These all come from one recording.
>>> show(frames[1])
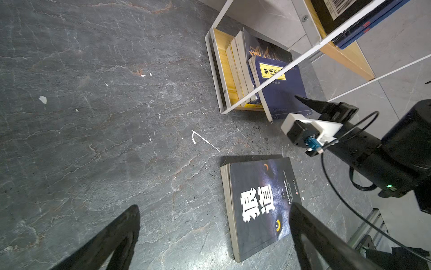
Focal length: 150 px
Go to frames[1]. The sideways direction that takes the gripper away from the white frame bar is left.
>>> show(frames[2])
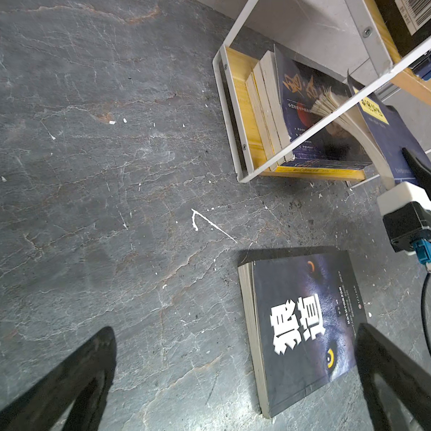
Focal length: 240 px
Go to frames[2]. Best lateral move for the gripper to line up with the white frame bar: right.
